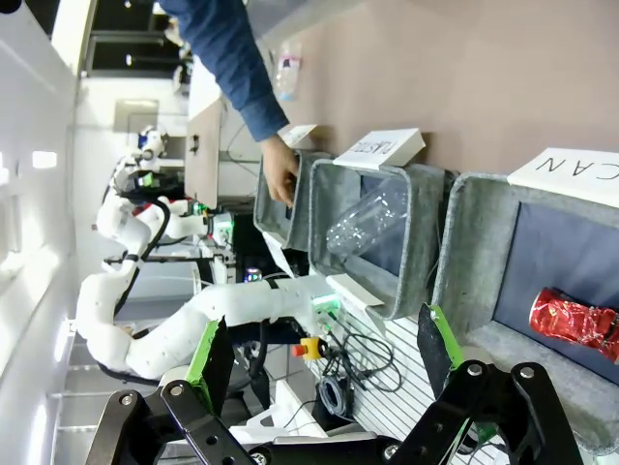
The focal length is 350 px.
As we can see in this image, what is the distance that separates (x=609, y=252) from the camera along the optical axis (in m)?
0.278

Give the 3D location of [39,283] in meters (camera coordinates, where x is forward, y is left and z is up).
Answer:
(3.018, 2.946, -0.482)

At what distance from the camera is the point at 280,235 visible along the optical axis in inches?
37.28

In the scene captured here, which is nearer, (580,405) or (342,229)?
(580,405)

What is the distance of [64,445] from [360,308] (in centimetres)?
379.9

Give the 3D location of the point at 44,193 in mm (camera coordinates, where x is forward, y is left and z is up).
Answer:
(3313, 3128, 539)

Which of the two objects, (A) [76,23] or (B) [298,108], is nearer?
(B) [298,108]

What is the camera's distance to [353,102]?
70.4 cm

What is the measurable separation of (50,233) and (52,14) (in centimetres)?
319.0

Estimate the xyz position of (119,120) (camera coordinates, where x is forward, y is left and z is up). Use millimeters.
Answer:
(4753, 2977, 1849)

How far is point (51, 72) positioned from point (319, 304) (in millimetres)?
4256

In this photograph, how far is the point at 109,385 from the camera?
3376 millimetres

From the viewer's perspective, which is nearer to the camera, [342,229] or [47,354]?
[342,229]

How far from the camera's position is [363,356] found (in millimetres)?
934

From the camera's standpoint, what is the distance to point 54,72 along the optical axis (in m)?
3.137

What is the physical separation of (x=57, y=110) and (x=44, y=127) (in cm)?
60.7

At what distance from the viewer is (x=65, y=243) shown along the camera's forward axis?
4151mm

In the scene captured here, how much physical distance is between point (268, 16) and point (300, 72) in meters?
3.099

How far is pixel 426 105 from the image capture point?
0.525m

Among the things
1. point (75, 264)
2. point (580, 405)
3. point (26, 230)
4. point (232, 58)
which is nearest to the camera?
point (580, 405)

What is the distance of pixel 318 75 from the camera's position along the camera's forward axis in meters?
0.823

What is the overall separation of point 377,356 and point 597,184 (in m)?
0.749

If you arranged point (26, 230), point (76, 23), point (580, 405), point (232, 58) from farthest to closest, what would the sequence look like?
point (76, 23)
point (26, 230)
point (232, 58)
point (580, 405)
